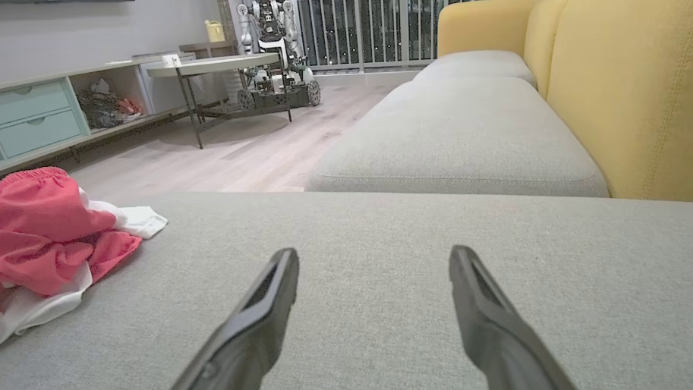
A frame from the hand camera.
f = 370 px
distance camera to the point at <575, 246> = 339 millimetres
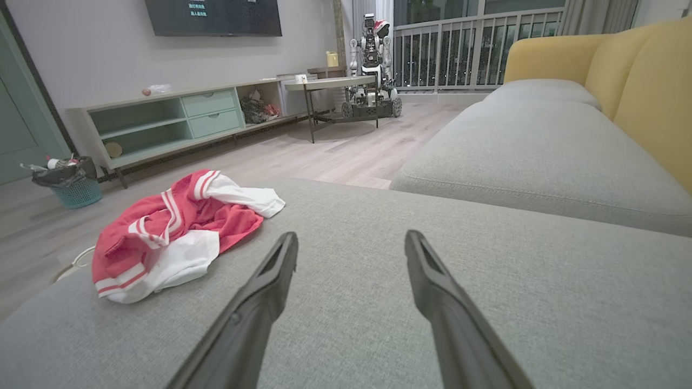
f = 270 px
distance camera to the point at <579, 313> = 199 millimetres
